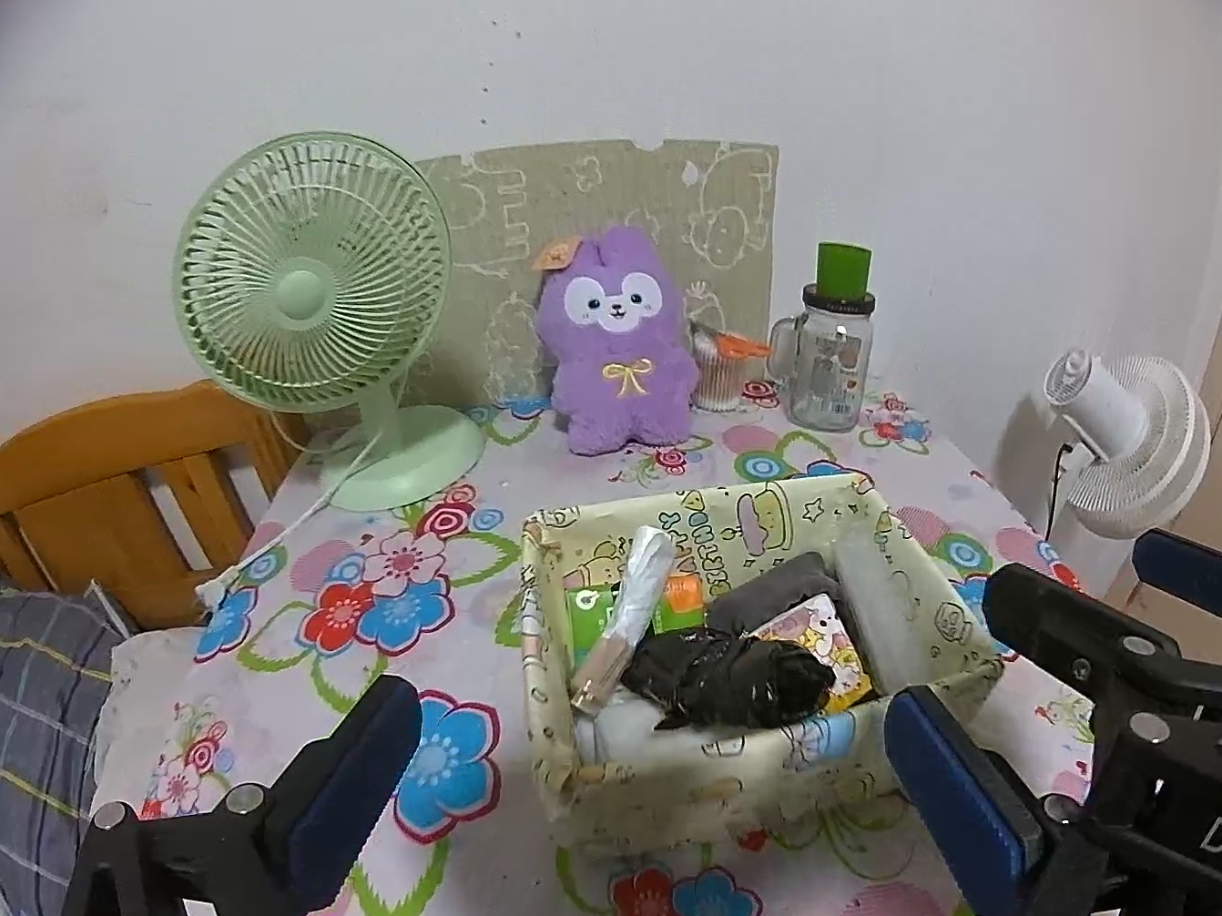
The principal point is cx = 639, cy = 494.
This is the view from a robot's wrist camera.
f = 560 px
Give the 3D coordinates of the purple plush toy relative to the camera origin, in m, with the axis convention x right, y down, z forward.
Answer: (-0.036, -0.182, 0.479)
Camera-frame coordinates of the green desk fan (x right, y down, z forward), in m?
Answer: (-0.220, -0.162, 0.291)
